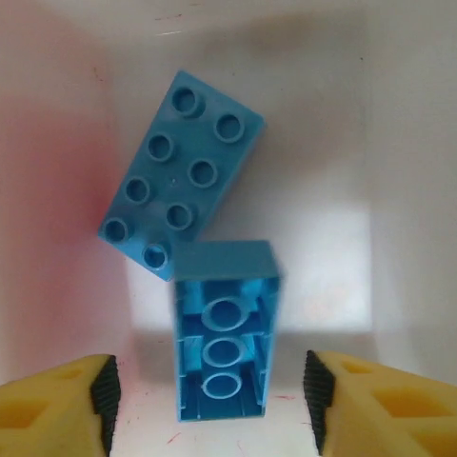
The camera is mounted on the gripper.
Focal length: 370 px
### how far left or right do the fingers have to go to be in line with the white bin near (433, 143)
Right 8.0 cm.

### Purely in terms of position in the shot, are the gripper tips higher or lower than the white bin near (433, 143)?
Lower.

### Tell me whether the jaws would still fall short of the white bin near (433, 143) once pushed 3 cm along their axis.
Yep.

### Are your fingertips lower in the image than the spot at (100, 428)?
Nope.

